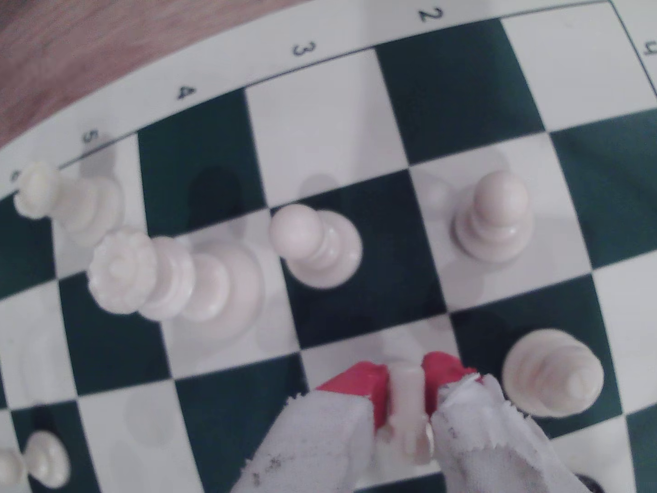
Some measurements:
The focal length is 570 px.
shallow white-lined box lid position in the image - shallow white-lined box lid not found
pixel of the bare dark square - (199, 166)
